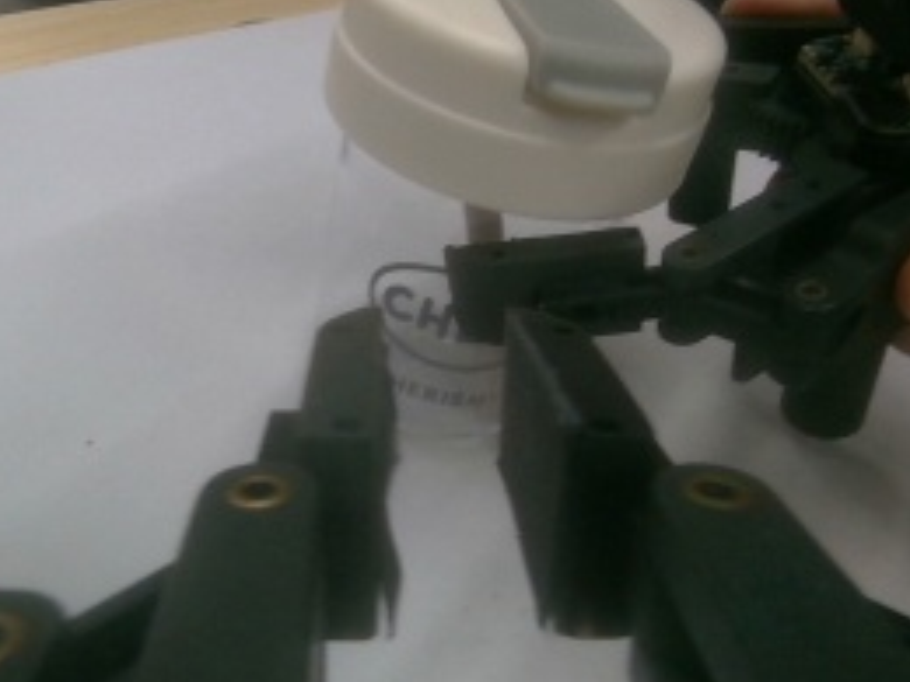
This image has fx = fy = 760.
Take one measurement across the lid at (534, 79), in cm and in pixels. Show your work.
True size ≈ 7.6 cm
Endpoints: (336, 23), (706, 128)
Apparent size = √((706 - 336)² + (128 - 23)²) = 385 px
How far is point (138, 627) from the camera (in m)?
0.07
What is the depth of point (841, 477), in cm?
23.1
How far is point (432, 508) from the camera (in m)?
0.20
